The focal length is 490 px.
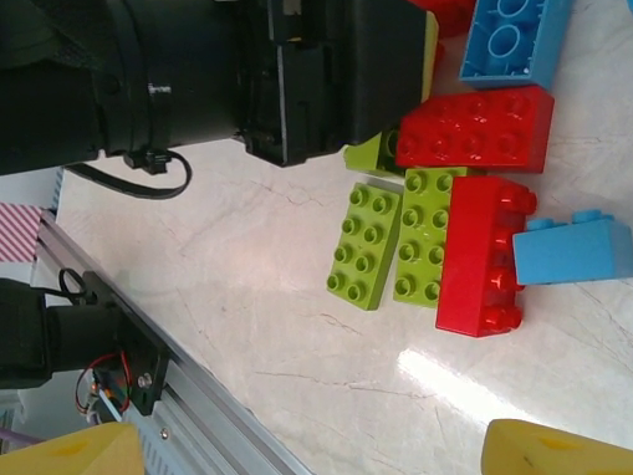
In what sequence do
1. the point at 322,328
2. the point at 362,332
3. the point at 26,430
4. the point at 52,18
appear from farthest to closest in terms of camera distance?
the point at 26,430 > the point at 322,328 > the point at 362,332 > the point at 52,18

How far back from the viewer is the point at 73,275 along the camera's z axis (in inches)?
20.30

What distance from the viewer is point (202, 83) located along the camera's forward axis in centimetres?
17.1

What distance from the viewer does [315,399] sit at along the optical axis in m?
0.291

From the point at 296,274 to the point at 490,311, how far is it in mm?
144

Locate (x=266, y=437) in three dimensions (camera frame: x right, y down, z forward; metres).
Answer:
(-0.033, 0.134, 0.319)

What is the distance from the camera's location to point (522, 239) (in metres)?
0.181

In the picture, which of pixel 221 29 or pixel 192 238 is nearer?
pixel 221 29

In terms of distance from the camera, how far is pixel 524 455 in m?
0.076

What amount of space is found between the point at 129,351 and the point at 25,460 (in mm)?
402

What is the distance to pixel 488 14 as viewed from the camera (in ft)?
0.686

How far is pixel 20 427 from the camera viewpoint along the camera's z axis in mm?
716

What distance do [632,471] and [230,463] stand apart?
0.324 meters

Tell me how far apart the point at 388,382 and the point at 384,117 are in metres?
0.136

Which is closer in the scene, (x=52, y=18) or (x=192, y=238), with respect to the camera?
(x=52, y=18)

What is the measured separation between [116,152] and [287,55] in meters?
0.070

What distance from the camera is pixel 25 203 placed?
0.676 m

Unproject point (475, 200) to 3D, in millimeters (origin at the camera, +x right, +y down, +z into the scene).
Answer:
(63, -14, 196)

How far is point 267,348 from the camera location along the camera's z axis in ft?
1.065

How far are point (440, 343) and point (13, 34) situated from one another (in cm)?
20.5

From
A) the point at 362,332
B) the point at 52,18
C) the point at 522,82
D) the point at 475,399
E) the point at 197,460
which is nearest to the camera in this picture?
the point at 52,18

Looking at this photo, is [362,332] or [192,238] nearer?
[362,332]

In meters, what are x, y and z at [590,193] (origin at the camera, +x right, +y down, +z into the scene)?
(0.108, -0.017, 0.196)
